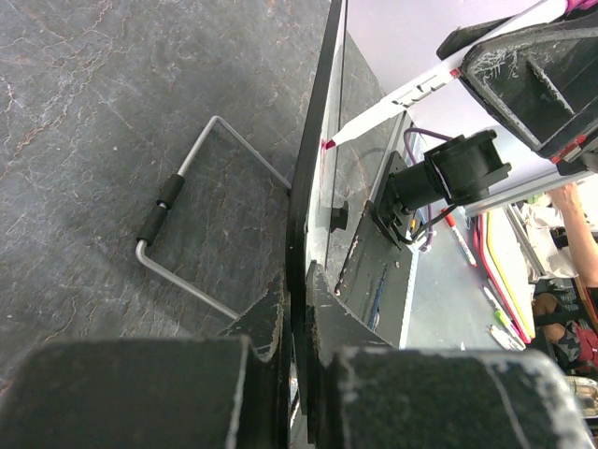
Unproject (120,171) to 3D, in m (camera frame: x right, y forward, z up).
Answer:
(-0.119, 0.235, 0.035)

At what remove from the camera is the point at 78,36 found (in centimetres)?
24.7

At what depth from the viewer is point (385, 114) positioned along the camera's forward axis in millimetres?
173

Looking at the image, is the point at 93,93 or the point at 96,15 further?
the point at 96,15

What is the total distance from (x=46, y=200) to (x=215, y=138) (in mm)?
145

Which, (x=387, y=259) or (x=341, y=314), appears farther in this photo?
(x=387, y=259)

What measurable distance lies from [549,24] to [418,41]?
58.6cm

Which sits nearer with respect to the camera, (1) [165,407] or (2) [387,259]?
(1) [165,407]

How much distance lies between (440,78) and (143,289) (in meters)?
0.200

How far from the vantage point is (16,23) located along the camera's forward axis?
218 mm

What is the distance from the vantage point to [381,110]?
0.563ft

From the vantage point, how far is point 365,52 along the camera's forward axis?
72.1cm

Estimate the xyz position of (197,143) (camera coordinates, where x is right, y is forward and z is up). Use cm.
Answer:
(-8.5, 29.1, 6.5)

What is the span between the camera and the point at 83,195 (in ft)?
0.699

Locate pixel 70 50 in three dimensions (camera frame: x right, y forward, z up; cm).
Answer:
(-15.4, 23.9, 11.5)

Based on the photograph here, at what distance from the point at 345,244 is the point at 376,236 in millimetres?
77

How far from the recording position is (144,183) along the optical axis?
0.246 metres

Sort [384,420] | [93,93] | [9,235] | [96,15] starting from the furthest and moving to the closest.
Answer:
[96,15]
[93,93]
[9,235]
[384,420]

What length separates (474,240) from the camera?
82.3cm

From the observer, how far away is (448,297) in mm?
596

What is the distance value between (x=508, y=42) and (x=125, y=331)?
0.790 feet

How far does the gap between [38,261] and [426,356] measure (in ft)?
0.694

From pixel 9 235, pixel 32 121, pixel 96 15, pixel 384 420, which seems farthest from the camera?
pixel 96 15
